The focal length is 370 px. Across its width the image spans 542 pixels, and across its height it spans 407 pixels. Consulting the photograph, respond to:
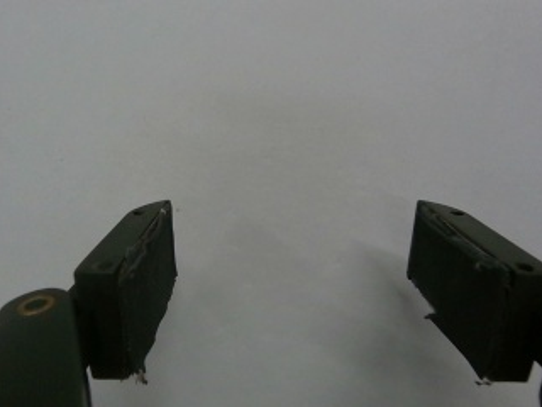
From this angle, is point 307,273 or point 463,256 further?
point 307,273

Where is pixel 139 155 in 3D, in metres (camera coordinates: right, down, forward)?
(-0.049, -0.018, 0.137)

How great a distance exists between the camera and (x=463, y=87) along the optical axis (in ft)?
0.502

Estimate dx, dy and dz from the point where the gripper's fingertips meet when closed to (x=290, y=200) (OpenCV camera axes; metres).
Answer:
(0.001, -0.007, 0.015)

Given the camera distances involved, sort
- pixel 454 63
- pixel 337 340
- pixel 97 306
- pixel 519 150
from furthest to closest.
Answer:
pixel 454 63
pixel 519 150
pixel 337 340
pixel 97 306

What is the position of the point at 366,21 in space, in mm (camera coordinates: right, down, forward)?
(45, -85, 173)

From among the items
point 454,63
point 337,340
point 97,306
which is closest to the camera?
point 97,306

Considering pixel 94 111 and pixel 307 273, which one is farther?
pixel 94 111

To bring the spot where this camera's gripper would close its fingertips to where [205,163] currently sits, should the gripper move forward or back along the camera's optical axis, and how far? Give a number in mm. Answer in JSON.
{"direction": "forward", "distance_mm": 23}

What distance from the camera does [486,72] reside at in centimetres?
15.7

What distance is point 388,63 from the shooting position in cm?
15.9

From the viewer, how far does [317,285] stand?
4.48 inches

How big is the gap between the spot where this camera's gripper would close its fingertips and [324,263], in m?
0.018

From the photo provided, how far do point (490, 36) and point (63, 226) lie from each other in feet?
0.636

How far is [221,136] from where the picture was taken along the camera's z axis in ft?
0.462

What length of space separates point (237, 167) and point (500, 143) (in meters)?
0.098

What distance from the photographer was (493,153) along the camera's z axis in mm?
137

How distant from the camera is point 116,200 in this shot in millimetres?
128

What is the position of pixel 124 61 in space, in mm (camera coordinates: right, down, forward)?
(-65, -63, 161)

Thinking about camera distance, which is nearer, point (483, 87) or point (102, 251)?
point (102, 251)

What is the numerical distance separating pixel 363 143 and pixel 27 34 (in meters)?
0.164

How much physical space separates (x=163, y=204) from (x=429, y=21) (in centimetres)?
15.7

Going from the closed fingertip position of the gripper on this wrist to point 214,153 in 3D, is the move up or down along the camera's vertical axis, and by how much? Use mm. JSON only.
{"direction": "up", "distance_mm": 25}

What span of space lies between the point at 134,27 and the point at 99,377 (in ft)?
0.525

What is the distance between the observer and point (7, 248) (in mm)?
119

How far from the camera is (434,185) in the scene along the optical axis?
0.429 ft

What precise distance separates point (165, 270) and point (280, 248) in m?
0.045
